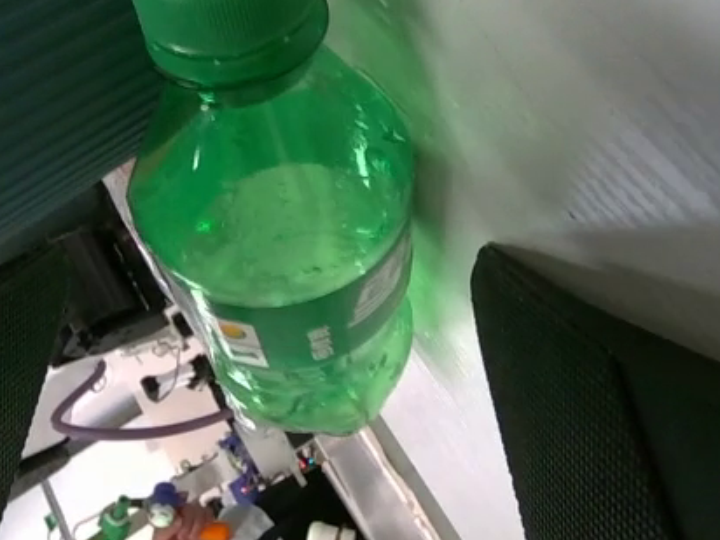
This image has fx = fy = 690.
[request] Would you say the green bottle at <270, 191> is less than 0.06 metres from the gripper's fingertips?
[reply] yes
